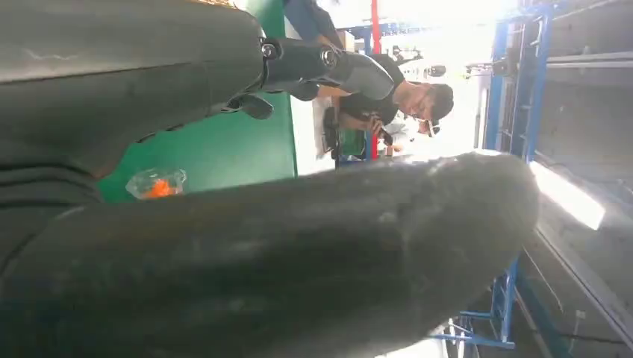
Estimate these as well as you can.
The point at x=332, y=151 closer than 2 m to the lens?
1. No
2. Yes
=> 2.
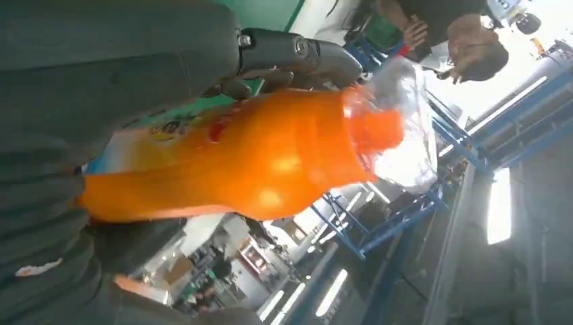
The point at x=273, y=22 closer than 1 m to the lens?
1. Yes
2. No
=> 1.
